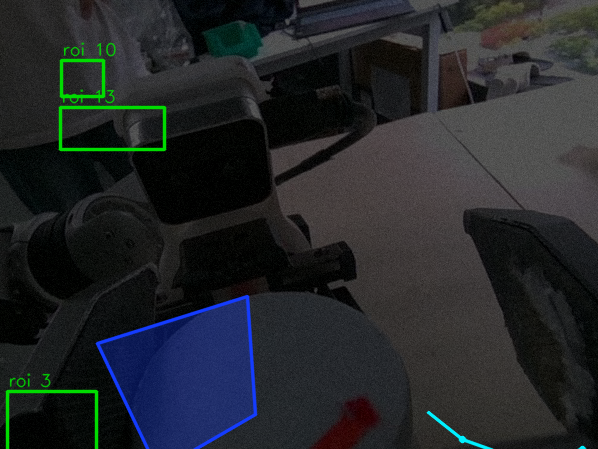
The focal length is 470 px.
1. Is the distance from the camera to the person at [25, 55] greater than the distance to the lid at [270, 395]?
yes
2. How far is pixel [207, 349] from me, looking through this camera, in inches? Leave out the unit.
3.2
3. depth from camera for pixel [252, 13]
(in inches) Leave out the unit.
56.2
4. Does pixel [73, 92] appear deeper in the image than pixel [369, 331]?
yes
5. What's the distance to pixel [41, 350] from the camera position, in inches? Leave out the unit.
2.6
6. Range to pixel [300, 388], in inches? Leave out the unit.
3.0
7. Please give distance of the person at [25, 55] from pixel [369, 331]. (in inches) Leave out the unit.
39.3
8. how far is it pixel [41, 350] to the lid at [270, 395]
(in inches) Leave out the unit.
1.4
